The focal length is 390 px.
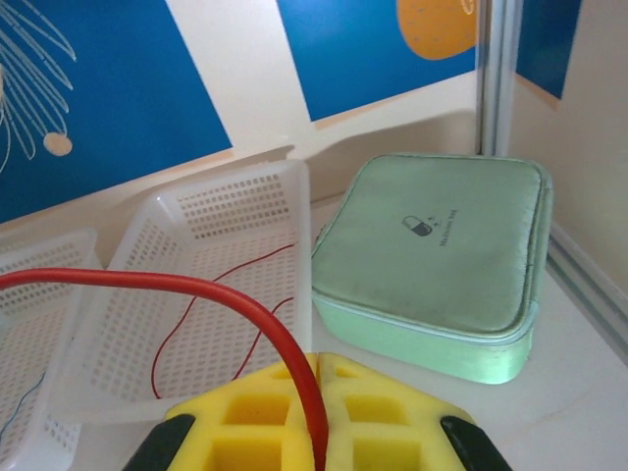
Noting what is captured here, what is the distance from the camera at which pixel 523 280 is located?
0.34 meters

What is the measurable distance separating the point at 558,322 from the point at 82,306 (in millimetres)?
541

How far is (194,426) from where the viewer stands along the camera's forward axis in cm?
6.1

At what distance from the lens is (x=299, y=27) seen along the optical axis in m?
0.49

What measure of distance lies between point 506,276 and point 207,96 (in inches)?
17.04

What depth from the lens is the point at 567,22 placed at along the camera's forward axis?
411 millimetres

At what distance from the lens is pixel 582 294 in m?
0.43

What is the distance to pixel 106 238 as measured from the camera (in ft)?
2.16

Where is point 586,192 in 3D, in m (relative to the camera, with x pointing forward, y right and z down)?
(0.458, 0.329, -0.051)

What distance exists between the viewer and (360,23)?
1.624 feet

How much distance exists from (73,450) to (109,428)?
3.9 centimetres

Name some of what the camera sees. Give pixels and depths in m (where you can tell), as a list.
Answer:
- red cable (197, 287)
- white basket (197, 210): 0.599 m
- mint pouch (432, 246): 0.404 m

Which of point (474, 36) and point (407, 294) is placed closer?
point (407, 294)

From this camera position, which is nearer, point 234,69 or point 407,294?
point 407,294

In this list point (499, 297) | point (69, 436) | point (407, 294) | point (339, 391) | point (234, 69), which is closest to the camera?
point (339, 391)

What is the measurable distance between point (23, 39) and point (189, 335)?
40.8 cm

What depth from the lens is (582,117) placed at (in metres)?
0.43

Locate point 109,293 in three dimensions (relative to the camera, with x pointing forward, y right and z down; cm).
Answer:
(46.4, -24.5, 7.1)
